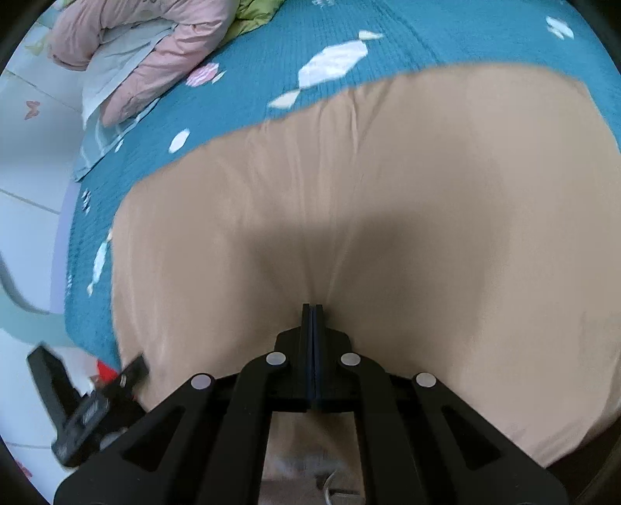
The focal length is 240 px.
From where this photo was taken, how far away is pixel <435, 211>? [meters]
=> The camera is 0.103 m from pixel <435, 211>.
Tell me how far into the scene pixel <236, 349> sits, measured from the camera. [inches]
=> 4.7 in from the camera.
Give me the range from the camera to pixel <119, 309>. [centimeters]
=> It's 17.3 cm away.
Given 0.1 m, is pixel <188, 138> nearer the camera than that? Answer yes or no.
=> No.
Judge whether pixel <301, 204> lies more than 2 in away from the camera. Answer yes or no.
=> Yes.
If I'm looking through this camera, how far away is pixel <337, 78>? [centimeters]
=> 20.3 cm.
